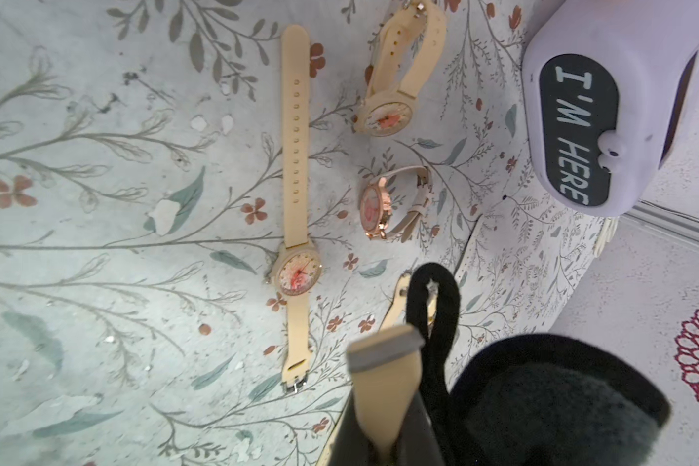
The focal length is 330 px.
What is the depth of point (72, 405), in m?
0.154
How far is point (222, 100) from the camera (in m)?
0.147
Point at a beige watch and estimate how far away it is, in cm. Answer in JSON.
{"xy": [297, 268], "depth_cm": 20.0}
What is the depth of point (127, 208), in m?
0.139
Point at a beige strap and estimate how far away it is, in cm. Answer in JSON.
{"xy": [293, 87], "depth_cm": 16.3}
